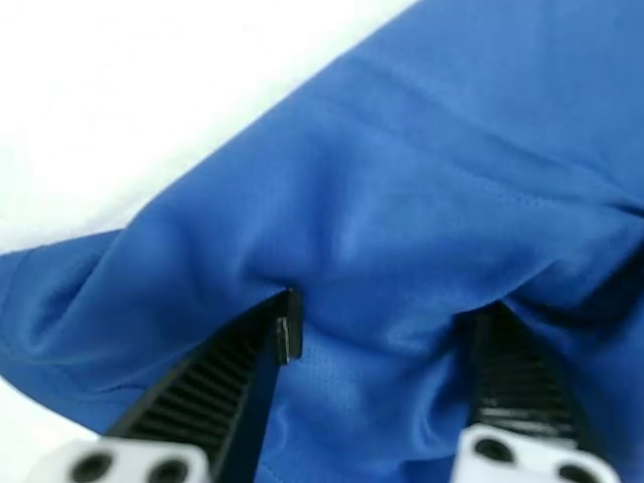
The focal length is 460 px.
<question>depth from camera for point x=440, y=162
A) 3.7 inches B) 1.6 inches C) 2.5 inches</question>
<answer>A)</answer>
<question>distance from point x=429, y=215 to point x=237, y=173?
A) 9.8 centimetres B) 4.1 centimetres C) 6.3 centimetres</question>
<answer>B)</answer>
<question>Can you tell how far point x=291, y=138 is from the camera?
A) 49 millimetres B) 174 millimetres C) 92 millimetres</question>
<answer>C)</answer>
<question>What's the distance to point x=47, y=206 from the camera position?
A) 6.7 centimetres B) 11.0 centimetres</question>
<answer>B)</answer>
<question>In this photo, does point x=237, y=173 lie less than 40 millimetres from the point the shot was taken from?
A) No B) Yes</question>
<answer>A)</answer>
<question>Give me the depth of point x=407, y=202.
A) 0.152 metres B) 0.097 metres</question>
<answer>B)</answer>
